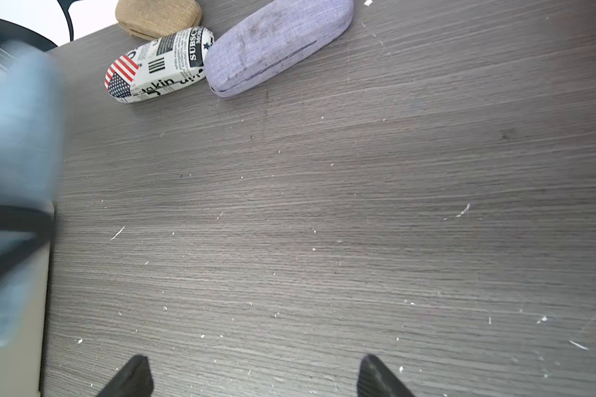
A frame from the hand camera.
If I'm the end effector, what's the offset to the lilac case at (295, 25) from my fingertips?
Answer: Move 0.032 m right, 0.103 m up and 0.253 m forward.
